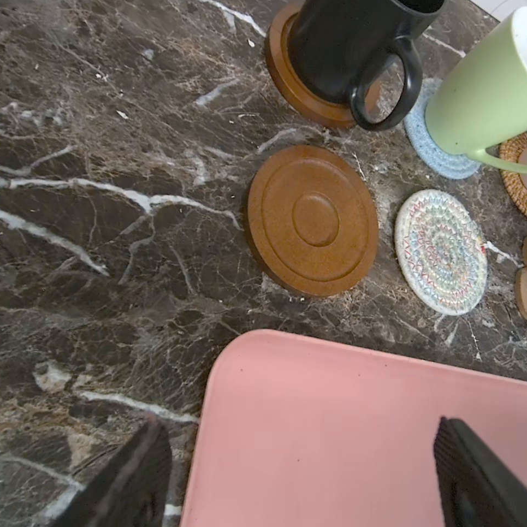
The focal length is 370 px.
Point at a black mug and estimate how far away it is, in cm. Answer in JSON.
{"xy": [374, 1], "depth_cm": 22.7}
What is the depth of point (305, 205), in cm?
27.5
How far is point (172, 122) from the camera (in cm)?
25.3
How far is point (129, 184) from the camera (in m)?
0.23
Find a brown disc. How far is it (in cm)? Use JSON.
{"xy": [312, 231], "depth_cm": 27.2}
